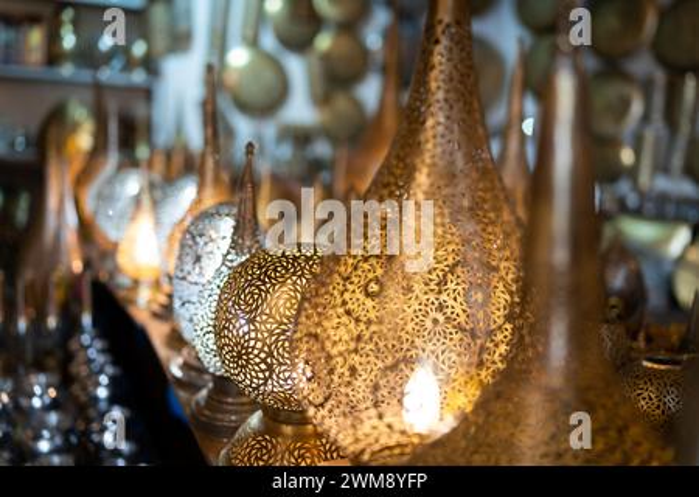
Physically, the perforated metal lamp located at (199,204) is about 0.41 meters in length.
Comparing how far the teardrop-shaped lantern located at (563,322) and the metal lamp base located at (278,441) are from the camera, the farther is the metal lamp base.
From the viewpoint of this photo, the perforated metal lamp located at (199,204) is 1.74 meters away.
